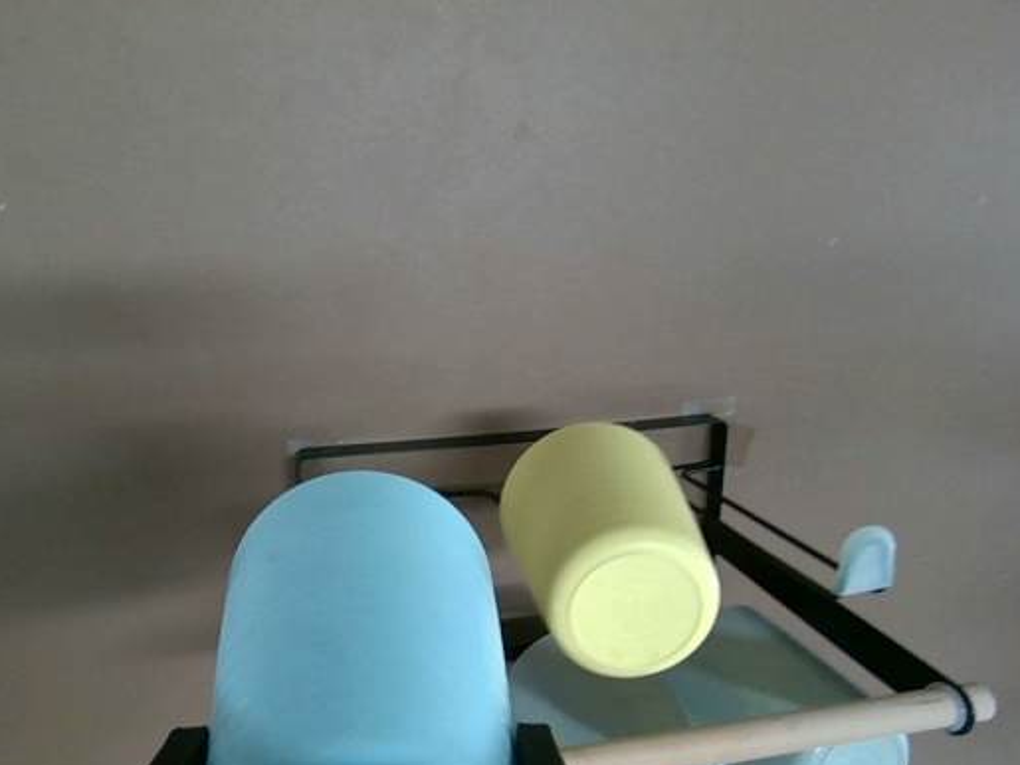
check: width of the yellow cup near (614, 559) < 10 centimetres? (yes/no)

yes

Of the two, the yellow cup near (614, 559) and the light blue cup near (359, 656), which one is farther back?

the yellow cup

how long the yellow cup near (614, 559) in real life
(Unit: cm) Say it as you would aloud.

ten centimetres

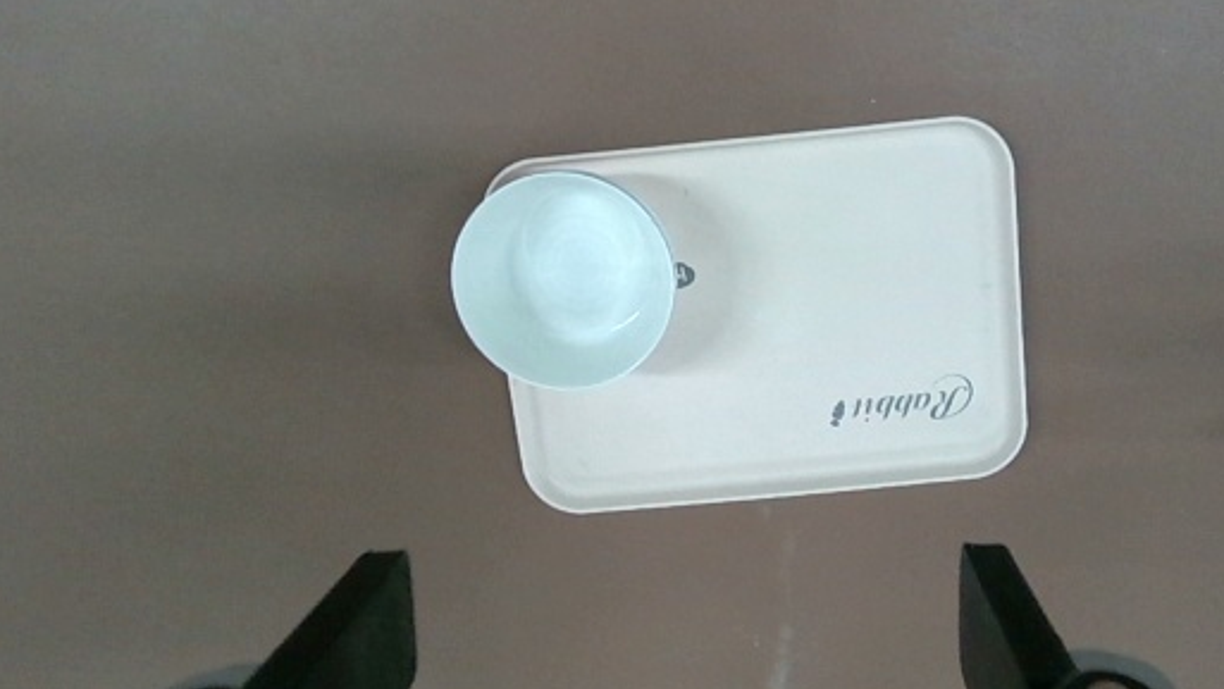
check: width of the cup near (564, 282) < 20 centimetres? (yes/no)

yes

